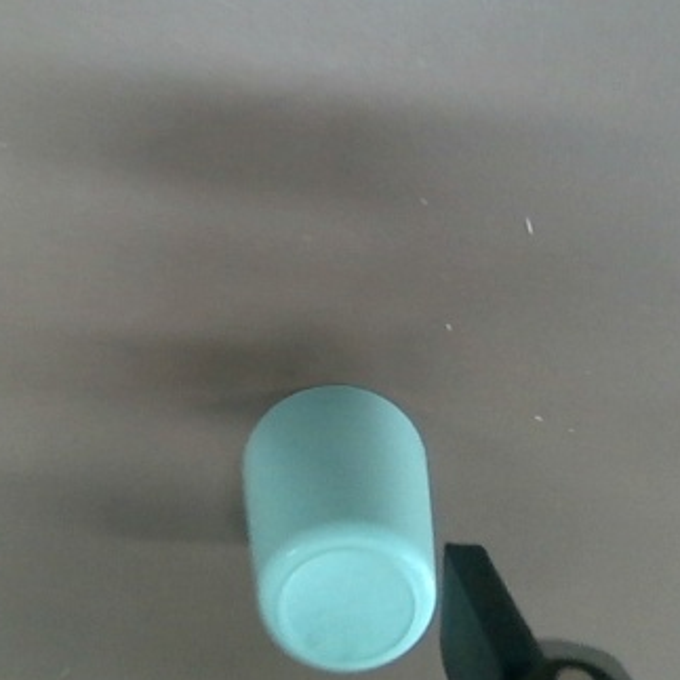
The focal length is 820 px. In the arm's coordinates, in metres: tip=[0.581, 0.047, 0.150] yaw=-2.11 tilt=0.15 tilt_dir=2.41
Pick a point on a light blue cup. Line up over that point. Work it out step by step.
Light blue cup: pixel (335, 457)
Where the gripper would land: (243, 315)
Error right in the image ≈ 0.033 m
Error up in the image ≈ -0.038 m
Image right, in the arm's axes = (cos(yaw), sin(yaw)) = (cos(-2.11), sin(-2.11)) = (-0.513, -0.858)
Image up, in the arm's axes = (-sin(yaw), cos(yaw)) = (0.858, -0.513)
Move = error right × image right + error up × image up = 0.033 × (-0.513, -0.858) + (-0.038) × (0.858, -0.513) = (-0.050, -0.009) m
New position = tip + move = (0.581, 0.047) + (-0.050, -0.009) = (0.531, 0.038) m
Length of the move = √((-0.050)² + (-0.009)²) = 0.051 m
Lined up before moving (within 0.02 m)? 0.051 ≥ 0.02, so no
